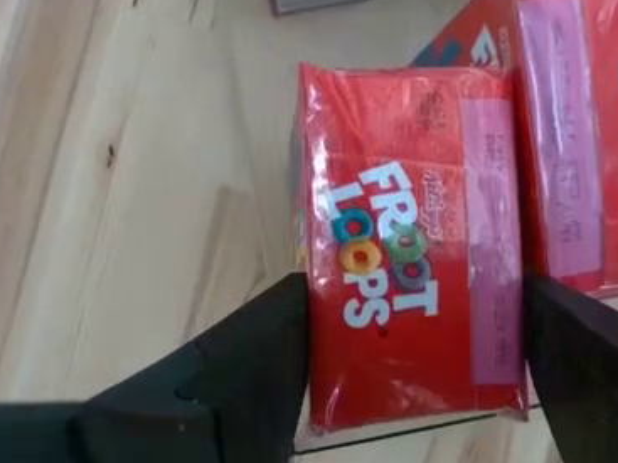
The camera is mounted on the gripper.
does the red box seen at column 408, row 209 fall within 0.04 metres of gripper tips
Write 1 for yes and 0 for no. 1
